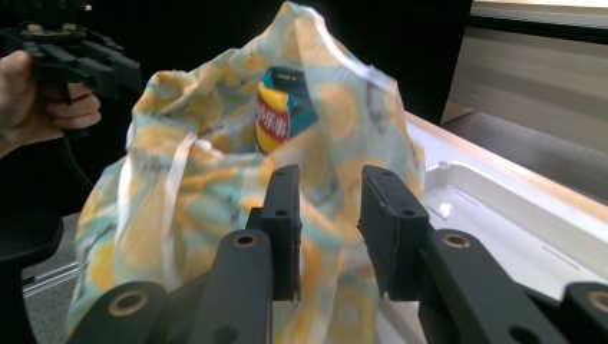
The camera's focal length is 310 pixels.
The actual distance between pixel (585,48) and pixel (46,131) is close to 160.9 cm.
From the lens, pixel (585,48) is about 115.0 cm away.
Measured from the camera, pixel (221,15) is 120.1 cm away.
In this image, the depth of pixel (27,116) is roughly 31.2 cm.
